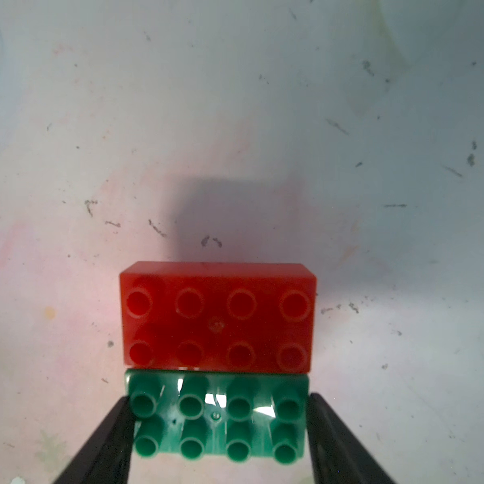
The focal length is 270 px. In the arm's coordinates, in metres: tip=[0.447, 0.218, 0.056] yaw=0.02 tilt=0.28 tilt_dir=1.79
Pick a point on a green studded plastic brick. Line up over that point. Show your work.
Green studded plastic brick: at (216, 415)
Where the gripper would land: (214, 406)
Offset right in the image ~ 0.001 m
Offset up in the image ~ -0.001 m
Image right, in the arm's axes = (cos(yaw), sin(yaw)) = (cos(0.02), sin(0.02)) = (1.000, 0.020)
Image up, in the arm's axes = (-sin(yaw), cos(yaw)) = (-0.020, 1.000)
Move = offset right * image right + offset up * image up = 0.001 * (1.000, 0.020) + (-0.001) * (-0.020, 1.000) = (0.001, -0.001) m
Goal = tip + move = (0.447, 0.218) + (0.001, -0.001) = (0.448, 0.217) m
Distance to move = sqrt(0.001**2 + (-0.001)**2) = 0.001 m
Lined up to begin with (within 0.02 m)? 0.001 < 0.02, so yes
